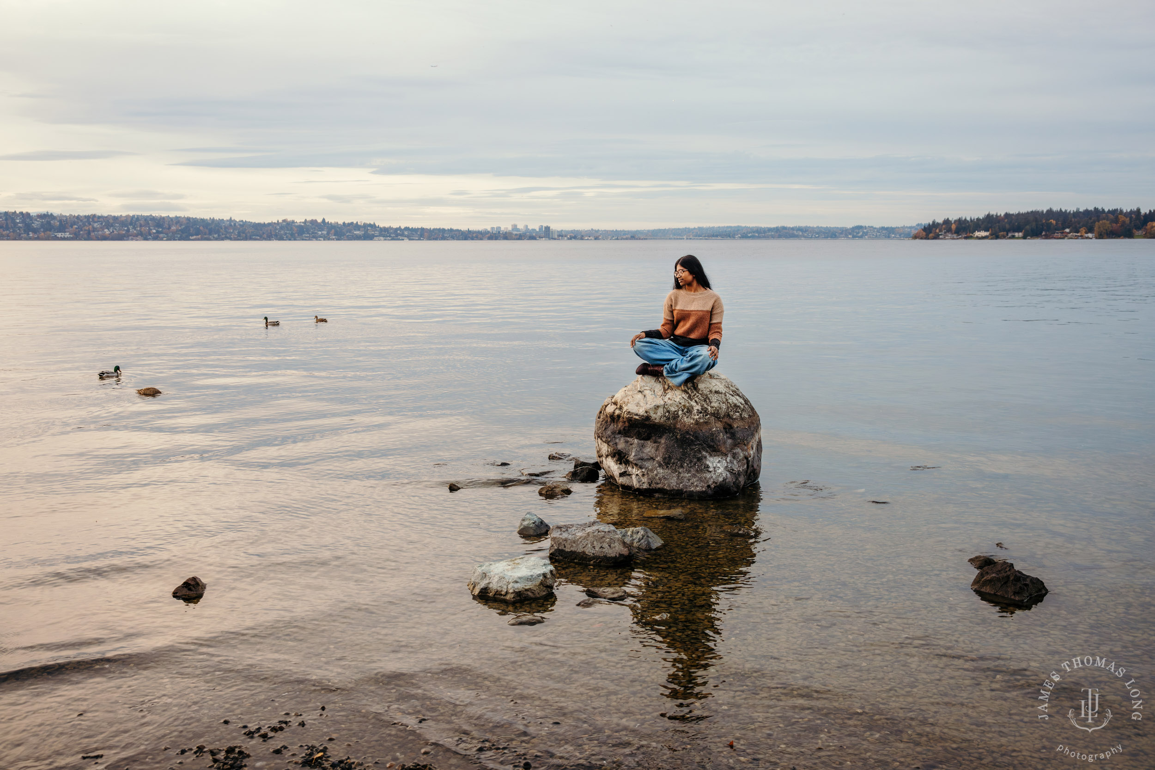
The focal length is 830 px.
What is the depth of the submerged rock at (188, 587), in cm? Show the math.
Opposite edges: (173, 590), (205, 590)
Real span ≈ 35.0 cm
Span in pixels = 205 - 173 = 32 px
Distance from the camera = focal length × real span / span in pixels = 830 × 35.0 / 32 = 907.8 cm
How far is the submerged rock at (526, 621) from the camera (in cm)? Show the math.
Opposite edges: (508, 621), (544, 620)
Real span ≈ 37.6 cm
Span in pixels = √((544 - 508)² + (621 - 620)²) = 36 px
Distance from the camera = focal length × real span / span in pixels = 830 × 37.6 / 36 = 866.9 cm
